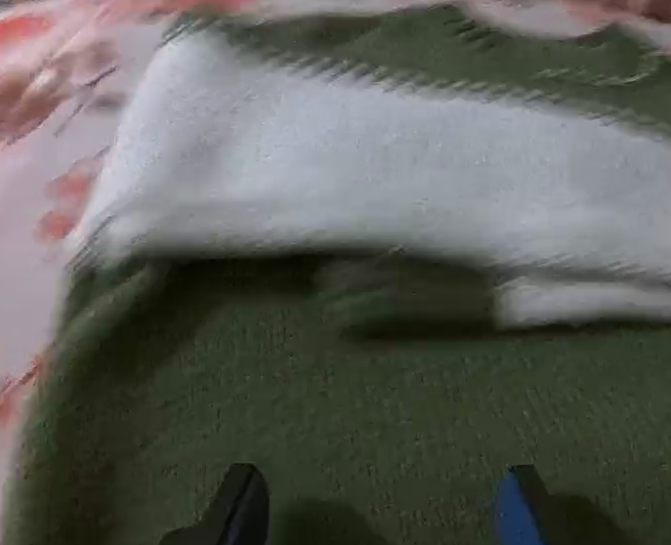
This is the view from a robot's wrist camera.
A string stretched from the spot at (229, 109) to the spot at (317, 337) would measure 10cm.
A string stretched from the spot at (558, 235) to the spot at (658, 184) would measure 7cm.
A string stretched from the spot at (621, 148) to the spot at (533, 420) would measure 14cm.
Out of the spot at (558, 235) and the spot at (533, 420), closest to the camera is the spot at (533, 420).
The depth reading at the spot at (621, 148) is 22cm.
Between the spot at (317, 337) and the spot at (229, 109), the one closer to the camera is the spot at (317, 337).
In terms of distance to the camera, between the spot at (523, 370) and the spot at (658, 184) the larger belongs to the spot at (658, 184).
